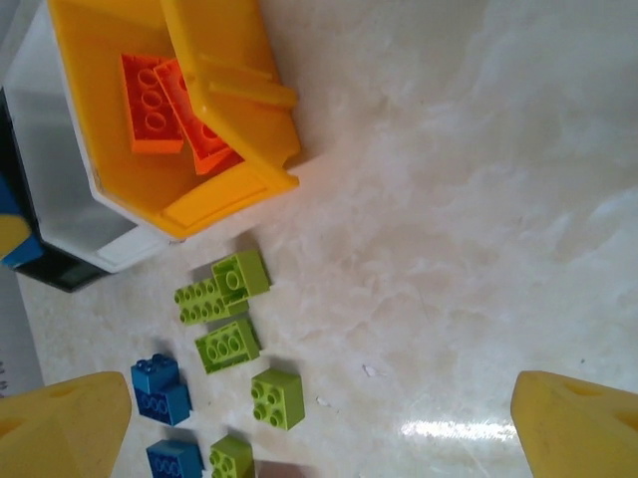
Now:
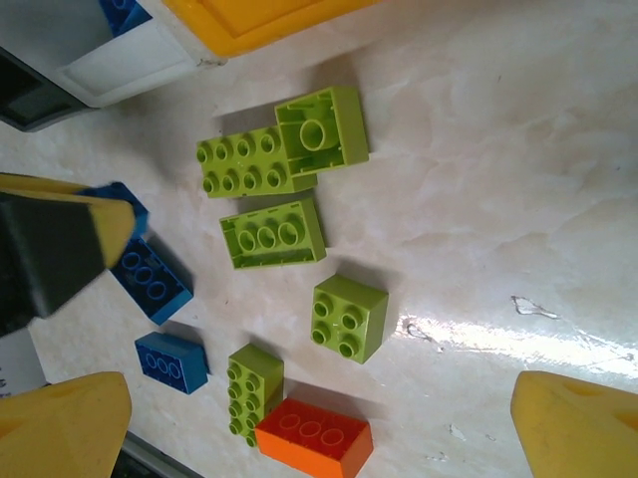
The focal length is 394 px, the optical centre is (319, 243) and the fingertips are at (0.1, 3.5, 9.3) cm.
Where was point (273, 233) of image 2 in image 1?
[226, 345]
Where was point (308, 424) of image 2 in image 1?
out of view
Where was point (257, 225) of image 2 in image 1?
[217, 340]
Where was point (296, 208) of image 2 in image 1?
[235, 326]
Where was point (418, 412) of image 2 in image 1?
[338, 468]
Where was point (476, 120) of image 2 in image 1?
[317, 261]
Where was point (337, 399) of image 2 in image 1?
[288, 469]
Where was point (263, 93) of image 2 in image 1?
[212, 254]
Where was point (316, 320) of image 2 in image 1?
[256, 403]
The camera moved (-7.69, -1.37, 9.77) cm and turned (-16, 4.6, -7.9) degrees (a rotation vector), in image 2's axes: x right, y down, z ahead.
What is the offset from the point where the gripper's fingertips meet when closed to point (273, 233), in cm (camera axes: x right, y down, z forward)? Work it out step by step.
Same point in image 1: (226, 345)
Lens distortion: small
With the camera's turn undone = (226, 345) rotated by (16, -4.6, 7.9) degrees = (189, 218)
Disparity in x = 189 - 273 = -84 px
Pixels from centre = 189 - 319 = -130 px
Depth = (focal length * move right - pixels from centre * move ahead) / disparity = (394 * (-7.69) - (-130) * 9.77) / (-84) = (-3029.86 - (-1270.1)) / (-84) = -1759.76 / (-84) = 20.9 cm
Right of the camera = (x - centre x) * depth / focal length = (273 - 319) * 20.9 / 394 = -2.4 cm
Down from the camera = (y - centre y) * depth / focal length = (233 - 243) * 20.9 / 394 = -0.5 cm
From the fingertips = (right, down, depth) - fingertips = (-2.4, -0.5, 20.9) - (0.1, 3.5, 9.3) = (-2.5, -4.0, 11.6) cm
Between the fingers? no
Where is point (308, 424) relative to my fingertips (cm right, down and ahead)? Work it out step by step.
Same point in image 1: out of view, so can't triangulate
Depth by eye ≈ 23.3 cm
Right of the camera = (x - centre x) * depth / focal length = (308 - 319) * 23.3 / 394 = -0.7 cm
Down from the camera = (y - centre y) * depth / focal length = (424 - 243) * 23.3 / 394 = 10.7 cm
From the fingertips = (right, down, depth) - fingertips = (-0.7, 10.7, 23.3) - (0.1, 3.5, 9.3) = (-0.8, 7.2, 14.0) cm
Between the fingers? no
